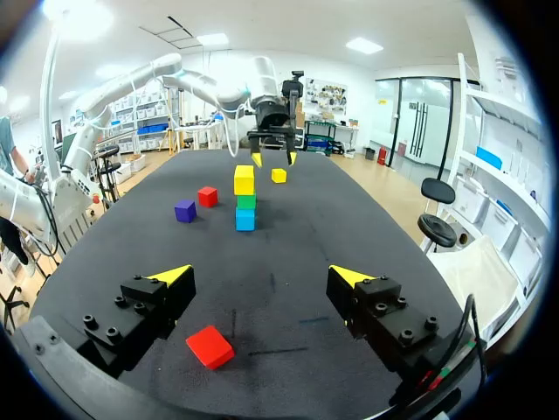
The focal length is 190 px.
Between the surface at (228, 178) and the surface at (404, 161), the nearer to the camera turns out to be the surface at (228, 178).
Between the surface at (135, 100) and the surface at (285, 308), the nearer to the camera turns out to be the surface at (285, 308).
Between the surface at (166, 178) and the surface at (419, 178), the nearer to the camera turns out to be the surface at (166, 178).
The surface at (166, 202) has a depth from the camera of 14.7 in.
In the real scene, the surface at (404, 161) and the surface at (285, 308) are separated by 187.6 in, point to point.
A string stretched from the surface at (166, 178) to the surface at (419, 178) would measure 175.3 in.
